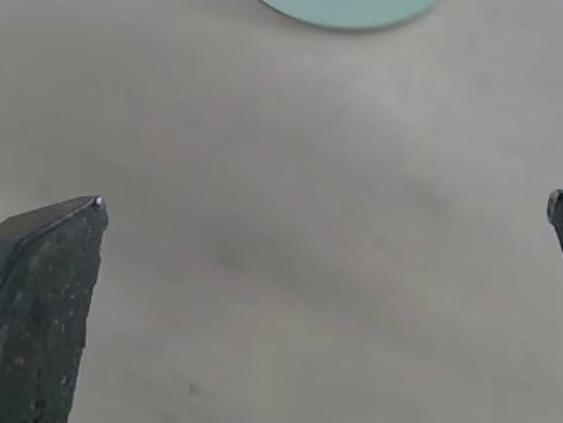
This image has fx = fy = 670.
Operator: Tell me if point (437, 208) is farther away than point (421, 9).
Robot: no
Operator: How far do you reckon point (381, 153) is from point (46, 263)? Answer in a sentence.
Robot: The 3D distance between point (381, 153) and point (46, 263) comes to 131 mm.
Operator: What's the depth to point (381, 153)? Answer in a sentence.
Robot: From where the picture was taken, point (381, 153) is about 194 mm away.
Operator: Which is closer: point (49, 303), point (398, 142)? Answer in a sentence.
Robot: In the depth comparison of point (49, 303) and point (398, 142), the closer one is point (49, 303).
